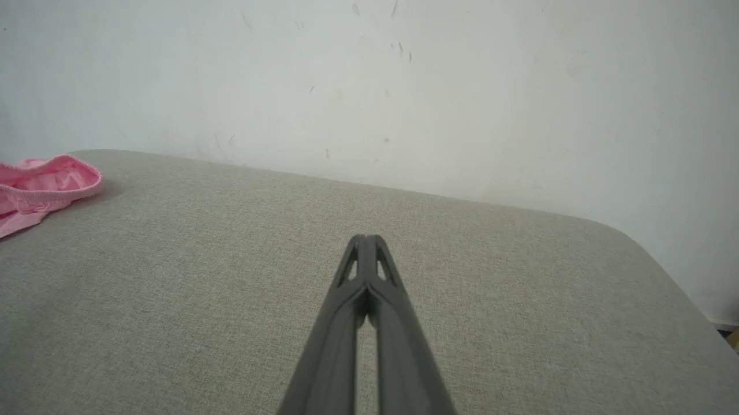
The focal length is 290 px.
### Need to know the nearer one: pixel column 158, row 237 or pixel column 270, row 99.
pixel column 158, row 237

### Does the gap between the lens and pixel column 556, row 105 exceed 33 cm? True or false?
true

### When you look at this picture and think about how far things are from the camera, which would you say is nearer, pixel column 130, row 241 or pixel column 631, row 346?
pixel column 631, row 346

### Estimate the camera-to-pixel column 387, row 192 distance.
45.9 cm

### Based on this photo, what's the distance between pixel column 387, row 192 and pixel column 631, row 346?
33.4 cm

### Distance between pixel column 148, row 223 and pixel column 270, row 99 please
33.5 cm

